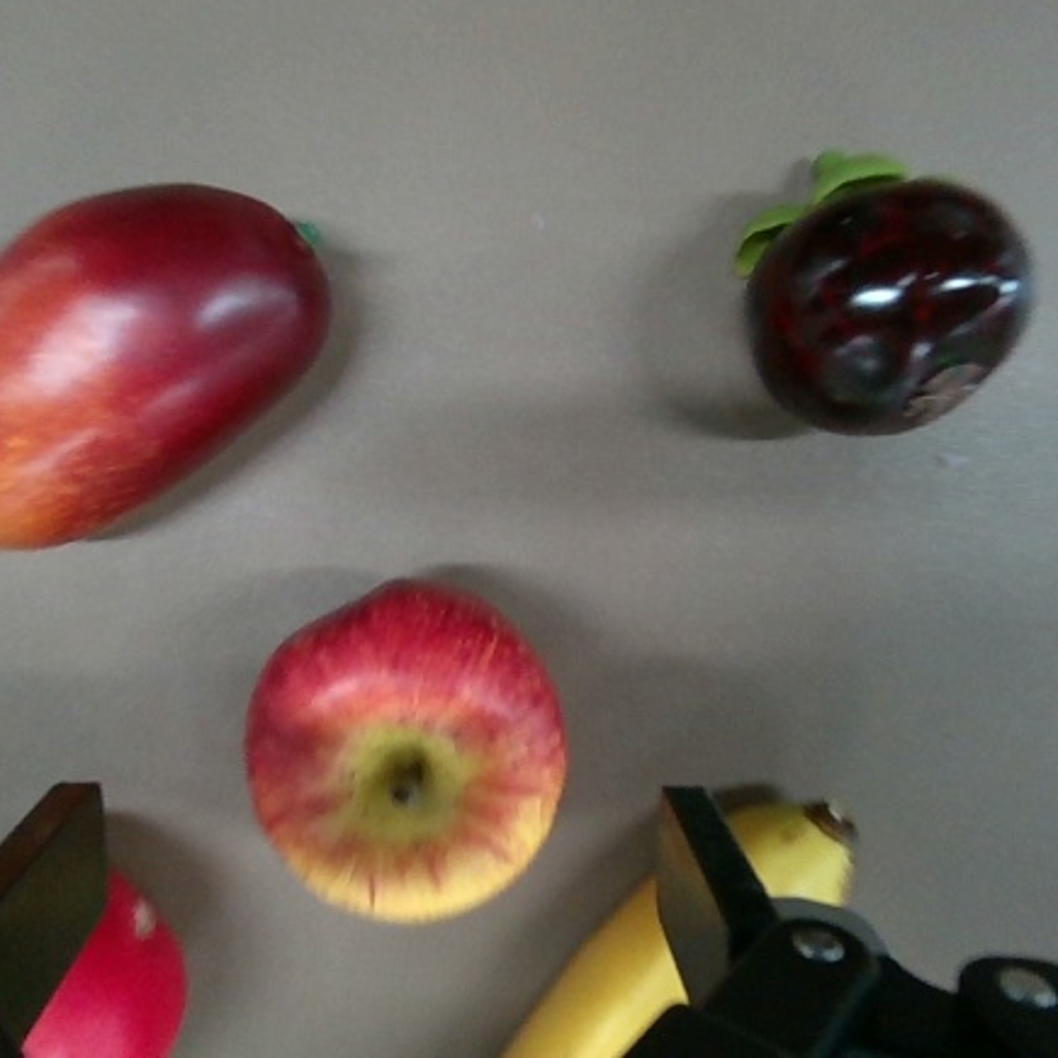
If the image were flipped horizontally, which would be further left, the banana at (618,983) or the apple at (402,735)?
Answer: The banana.
A horizontal line sweeps down the photo from the top edge. Which of the banana at (618,983) or the apple at (402,735) does it touch first?
Answer: The apple.
If a printer prints this photo starting from its bottom edge, which of the banana at (618,983) or the apple at (402,735) gets printed first?
Answer: The banana.
